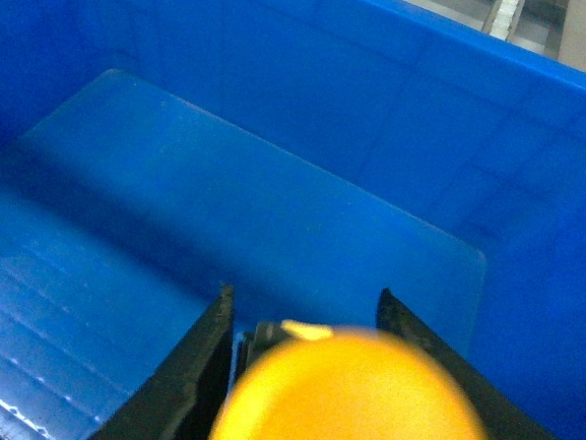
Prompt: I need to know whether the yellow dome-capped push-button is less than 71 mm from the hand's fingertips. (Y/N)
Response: Y

